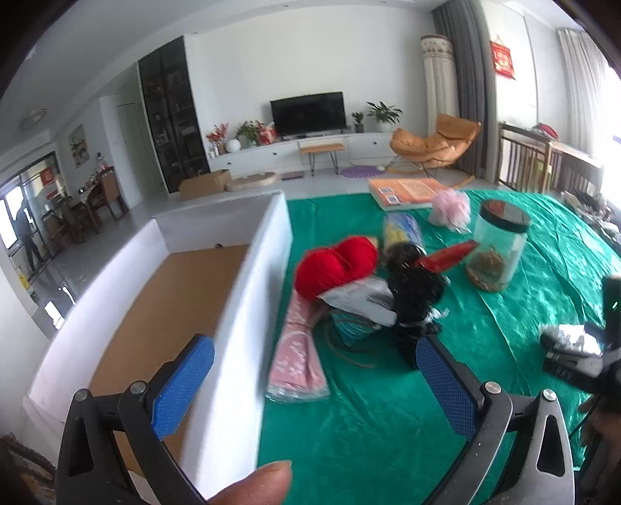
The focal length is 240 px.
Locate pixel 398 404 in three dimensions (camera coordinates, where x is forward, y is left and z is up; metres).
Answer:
(0.189, -0.080, -0.131)

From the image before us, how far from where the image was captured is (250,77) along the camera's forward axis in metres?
1.993

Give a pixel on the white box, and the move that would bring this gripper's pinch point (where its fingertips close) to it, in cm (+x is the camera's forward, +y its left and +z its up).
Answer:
(248, 295), offset (8.4, 6.0, 0.8)

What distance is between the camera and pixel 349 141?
2287mm

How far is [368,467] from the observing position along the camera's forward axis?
0.146m

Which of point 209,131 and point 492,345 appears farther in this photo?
point 209,131

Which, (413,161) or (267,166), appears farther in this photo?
(267,166)

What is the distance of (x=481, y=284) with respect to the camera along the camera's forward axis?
279 mm

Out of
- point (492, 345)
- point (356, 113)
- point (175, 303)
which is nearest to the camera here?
point (492, 345)

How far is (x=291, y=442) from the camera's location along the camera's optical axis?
17.4 cm

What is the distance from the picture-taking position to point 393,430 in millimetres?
169

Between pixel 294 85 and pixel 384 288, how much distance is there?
8.905ft

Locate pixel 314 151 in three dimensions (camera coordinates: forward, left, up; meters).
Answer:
(2.216, 0.003, 1.161)

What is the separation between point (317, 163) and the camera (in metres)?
2.443

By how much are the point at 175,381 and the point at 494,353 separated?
294mm

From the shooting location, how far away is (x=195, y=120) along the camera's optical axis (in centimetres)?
217.3

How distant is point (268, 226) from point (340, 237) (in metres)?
0.167

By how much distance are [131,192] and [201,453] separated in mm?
4195
